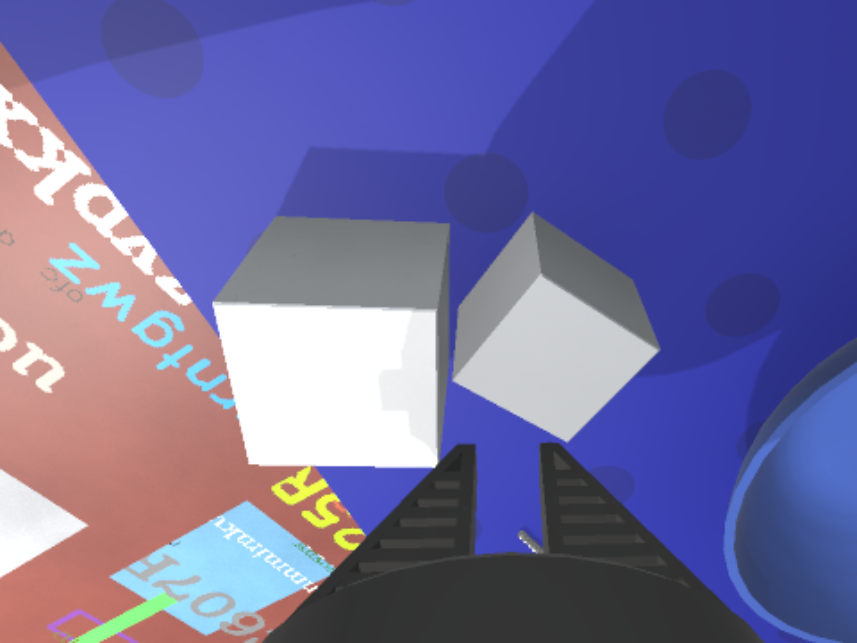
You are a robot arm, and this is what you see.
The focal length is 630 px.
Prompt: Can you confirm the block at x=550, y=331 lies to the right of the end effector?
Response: Yes

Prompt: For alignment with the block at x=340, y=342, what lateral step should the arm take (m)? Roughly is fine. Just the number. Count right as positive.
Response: -0.03

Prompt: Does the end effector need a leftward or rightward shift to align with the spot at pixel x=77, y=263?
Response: left

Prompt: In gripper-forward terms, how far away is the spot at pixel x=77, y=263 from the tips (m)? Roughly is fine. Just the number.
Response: 0.05

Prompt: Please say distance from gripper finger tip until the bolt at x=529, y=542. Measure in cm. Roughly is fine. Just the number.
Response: 10

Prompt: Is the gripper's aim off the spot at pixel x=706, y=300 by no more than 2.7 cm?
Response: No

